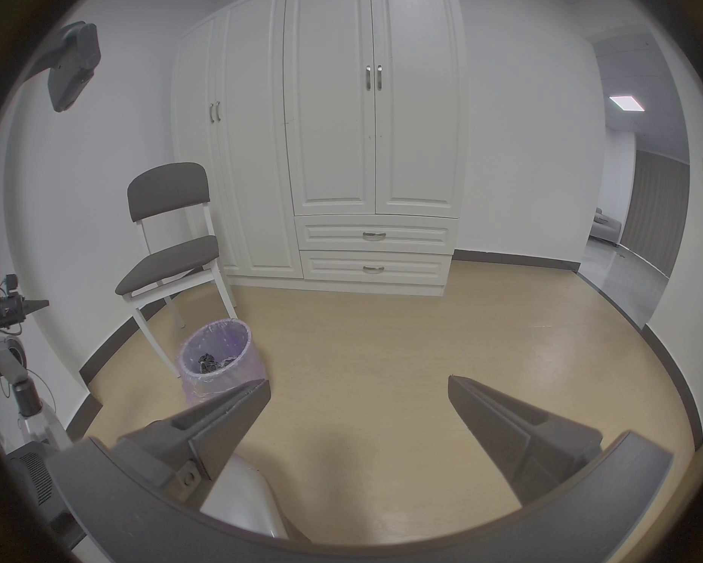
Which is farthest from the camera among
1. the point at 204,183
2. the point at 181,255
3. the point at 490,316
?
the point at 490,316

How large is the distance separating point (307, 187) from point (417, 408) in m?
0.990

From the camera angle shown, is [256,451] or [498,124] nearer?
[256,451]

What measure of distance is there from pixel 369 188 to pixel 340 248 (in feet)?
1.054

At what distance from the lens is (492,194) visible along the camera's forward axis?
1.169 metres

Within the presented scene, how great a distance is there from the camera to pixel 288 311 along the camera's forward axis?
3.276 ft

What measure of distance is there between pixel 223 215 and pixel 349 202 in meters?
0.739

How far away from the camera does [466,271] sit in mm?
1312

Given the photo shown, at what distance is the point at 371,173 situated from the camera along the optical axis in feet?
2.579

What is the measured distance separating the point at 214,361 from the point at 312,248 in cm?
69.8

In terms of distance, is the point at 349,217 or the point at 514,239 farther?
the point at 514,239

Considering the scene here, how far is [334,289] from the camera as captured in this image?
113.9cm

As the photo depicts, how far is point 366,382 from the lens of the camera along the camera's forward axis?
63.2 centimetres

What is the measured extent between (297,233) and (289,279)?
31.5 cm

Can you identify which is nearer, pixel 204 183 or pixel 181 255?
pixel 181 255

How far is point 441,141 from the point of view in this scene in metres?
0.665

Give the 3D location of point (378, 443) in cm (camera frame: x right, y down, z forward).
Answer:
(7.5, 45.3, 45.0)

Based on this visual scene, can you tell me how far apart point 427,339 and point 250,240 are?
1.053 metres

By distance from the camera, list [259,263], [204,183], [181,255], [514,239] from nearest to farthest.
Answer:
[181,255] < [204,183] < [259,263] < [514,239]

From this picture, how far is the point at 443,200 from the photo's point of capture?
79.0 centimetres

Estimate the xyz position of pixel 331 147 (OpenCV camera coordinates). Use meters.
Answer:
(-0.090, -0.581, 0.748)

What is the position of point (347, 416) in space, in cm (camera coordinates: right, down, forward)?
(-1.2, 41.2, 52.8)

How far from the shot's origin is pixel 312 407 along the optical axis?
1.827 feet
